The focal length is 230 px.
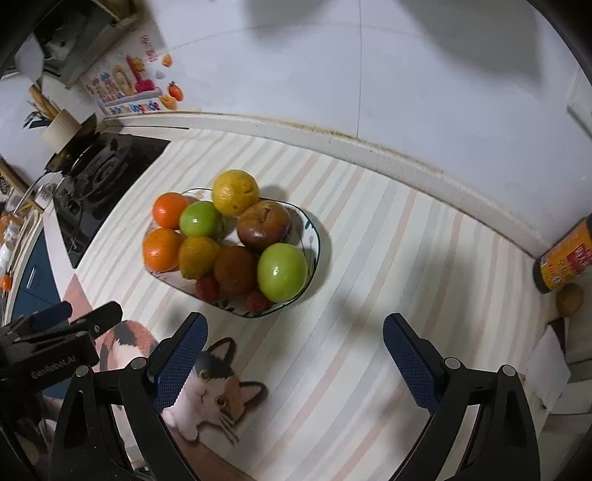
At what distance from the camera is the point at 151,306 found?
28.9 cm

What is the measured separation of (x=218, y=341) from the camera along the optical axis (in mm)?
258

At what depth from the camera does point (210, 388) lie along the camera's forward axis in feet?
0.761

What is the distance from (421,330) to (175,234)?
340mm

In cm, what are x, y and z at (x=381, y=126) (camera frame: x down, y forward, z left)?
(-18.0, 27.8, -12.5)

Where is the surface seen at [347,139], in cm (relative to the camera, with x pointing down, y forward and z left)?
(-17.6, 32.6, -8.4)

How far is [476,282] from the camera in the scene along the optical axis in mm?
245

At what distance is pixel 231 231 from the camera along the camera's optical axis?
0.316 metres

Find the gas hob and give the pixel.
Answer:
(99, 177)

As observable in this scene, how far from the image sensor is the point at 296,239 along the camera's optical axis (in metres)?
0.293

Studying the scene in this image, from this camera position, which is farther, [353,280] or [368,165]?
[368,165]

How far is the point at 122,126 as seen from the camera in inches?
25.57

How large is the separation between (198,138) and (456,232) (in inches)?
21.51

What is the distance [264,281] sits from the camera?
0.228 meters

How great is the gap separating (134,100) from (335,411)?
921 mm

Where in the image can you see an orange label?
(564, 265)

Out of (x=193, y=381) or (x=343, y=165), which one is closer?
(x=193, y=381)

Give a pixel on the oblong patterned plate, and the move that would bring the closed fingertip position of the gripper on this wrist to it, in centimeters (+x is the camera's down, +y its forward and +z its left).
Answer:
[313,236], offset (-5.4, 14.6, -2.1)

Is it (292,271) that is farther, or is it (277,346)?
(277,346)

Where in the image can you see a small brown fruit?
(570, 300)

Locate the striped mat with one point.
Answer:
[370,296]

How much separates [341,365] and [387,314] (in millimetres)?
80
